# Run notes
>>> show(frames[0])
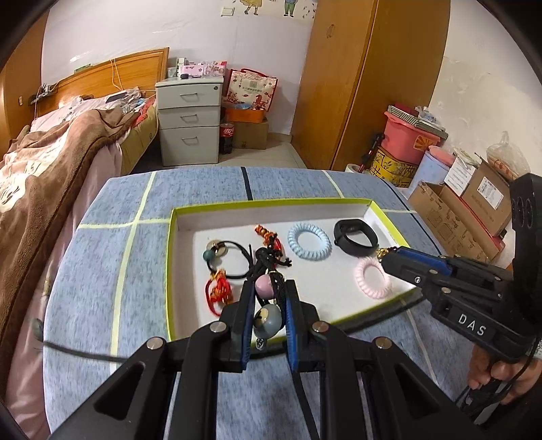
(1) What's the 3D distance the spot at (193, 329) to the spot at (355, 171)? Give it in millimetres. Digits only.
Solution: 1146
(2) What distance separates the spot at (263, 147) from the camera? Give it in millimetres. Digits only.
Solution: 1549
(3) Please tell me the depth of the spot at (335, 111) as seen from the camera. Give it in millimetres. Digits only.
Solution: 941
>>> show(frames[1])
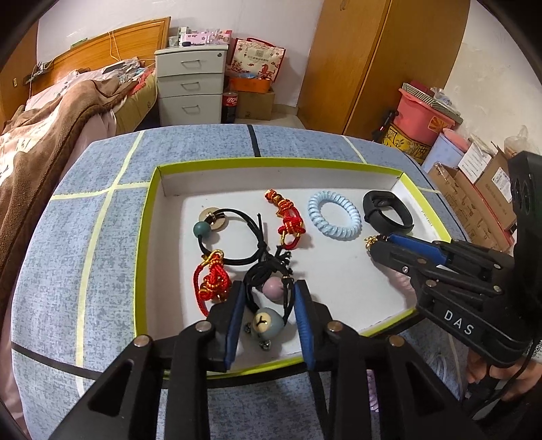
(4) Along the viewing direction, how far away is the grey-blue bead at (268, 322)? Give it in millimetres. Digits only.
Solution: 110
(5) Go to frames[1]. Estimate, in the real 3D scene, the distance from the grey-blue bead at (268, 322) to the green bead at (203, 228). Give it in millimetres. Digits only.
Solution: 77
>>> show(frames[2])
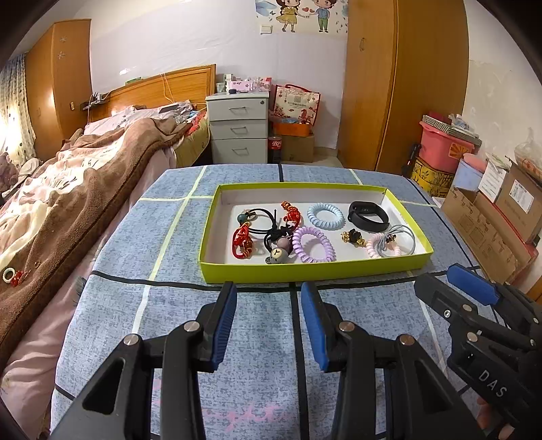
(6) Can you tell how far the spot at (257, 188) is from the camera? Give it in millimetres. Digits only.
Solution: 302
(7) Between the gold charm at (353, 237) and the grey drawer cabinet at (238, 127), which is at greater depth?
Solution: grey drawer cabinet
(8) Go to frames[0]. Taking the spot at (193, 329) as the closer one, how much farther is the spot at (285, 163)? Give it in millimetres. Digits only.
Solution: 1296
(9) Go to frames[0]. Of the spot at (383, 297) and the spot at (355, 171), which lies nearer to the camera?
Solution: spot at (383, 297)
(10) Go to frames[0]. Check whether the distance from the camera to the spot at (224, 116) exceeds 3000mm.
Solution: no
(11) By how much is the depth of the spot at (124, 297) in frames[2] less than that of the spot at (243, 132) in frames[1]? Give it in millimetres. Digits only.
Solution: 70
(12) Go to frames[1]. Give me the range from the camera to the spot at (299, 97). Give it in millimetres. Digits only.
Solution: 1412
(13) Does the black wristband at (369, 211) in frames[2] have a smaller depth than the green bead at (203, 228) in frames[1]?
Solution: no
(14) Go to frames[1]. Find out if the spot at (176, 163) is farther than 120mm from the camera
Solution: yes
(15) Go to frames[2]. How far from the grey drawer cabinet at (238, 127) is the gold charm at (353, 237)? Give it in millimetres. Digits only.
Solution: 1213
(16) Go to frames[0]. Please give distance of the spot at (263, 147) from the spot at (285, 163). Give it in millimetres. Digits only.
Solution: 254
